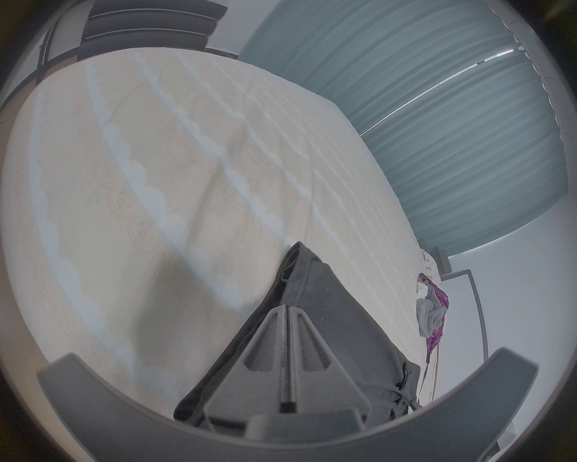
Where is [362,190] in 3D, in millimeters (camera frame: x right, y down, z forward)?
(209, -115, 404)

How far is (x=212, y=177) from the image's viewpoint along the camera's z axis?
124mm

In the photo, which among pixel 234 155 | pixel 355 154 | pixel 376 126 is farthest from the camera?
pixel 376 126

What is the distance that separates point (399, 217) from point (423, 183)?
2.709 feet

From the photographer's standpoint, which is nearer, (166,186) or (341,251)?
(166,186)

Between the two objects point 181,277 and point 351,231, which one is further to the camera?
point 351,231

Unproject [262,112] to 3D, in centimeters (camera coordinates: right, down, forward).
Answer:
(-4.3, -20.1, 22.1)

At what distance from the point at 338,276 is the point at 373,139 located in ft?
4.817

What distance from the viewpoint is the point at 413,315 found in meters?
0.411

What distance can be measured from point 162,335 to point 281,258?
0.362ft

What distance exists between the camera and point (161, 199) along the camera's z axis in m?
0.091

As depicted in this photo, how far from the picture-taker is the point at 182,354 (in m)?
0.068

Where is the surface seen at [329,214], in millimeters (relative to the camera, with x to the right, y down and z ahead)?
(63, -25, 233)

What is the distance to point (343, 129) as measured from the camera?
25.11 inches

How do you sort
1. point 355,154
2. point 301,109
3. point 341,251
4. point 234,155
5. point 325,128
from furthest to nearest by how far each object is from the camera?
point 355,154, point 325,128, point 301,109, point 341,251, point 234,155

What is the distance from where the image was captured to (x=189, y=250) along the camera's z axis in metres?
0.094

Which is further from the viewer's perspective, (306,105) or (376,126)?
(376,126)

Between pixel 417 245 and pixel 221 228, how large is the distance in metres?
1.457

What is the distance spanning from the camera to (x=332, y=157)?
344mm

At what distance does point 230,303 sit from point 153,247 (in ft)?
0.208

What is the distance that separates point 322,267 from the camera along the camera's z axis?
149 mm

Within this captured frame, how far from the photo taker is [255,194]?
0.150 metres

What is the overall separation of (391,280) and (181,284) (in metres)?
0.421
